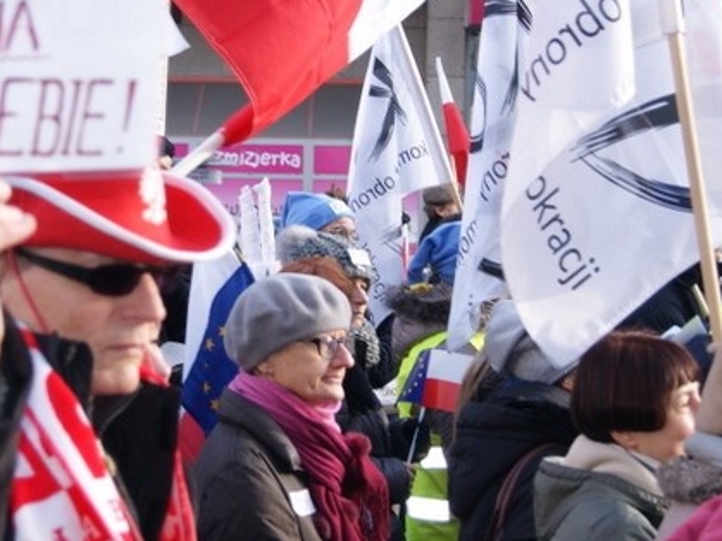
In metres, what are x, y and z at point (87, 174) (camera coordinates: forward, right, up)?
(2.13, -0.31, 0.11)

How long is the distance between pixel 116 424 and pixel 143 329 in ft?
0.51

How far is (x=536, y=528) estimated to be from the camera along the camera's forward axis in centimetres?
423

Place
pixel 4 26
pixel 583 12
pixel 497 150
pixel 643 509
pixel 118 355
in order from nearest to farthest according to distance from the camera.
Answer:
pixel 4 26, pixel 118 355, pixel 643 509, pixel 583 12, pixel 497 150

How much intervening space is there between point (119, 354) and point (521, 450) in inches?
100

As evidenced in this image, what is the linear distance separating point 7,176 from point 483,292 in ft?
12.7

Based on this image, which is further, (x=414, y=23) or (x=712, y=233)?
(x=414, y=23)

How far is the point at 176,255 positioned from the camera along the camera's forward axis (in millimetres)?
2309

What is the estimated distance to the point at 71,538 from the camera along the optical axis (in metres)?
2.20

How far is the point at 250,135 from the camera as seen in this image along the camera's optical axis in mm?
3515

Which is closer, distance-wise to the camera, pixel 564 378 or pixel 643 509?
pixel 643 509

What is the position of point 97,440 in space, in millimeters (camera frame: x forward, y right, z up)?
(2279, -318, -206)

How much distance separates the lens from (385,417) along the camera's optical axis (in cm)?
692

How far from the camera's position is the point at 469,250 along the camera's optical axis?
19.7 ft

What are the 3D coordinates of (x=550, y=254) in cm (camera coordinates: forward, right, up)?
(458, 45, 4)

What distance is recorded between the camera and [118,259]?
236 centimetres

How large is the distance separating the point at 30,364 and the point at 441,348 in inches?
178

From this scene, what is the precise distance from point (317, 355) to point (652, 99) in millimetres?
1054

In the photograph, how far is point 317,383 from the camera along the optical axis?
4803 millimetres

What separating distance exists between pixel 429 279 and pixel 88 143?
243 inches

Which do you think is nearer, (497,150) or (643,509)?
(643,509)

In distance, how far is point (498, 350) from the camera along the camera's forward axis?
4.94 m

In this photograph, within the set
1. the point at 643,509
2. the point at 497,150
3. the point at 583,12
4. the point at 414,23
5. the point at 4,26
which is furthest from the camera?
the point at 414,23
